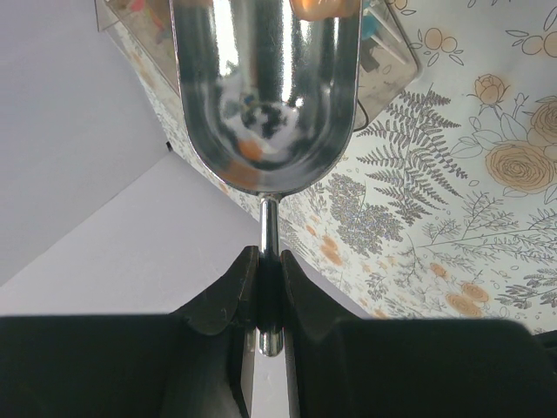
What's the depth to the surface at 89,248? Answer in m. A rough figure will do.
Around 0.77 m.
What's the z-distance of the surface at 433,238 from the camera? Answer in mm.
332 mm from the camera.
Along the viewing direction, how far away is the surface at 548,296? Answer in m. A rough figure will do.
Maybe 0.27 m.
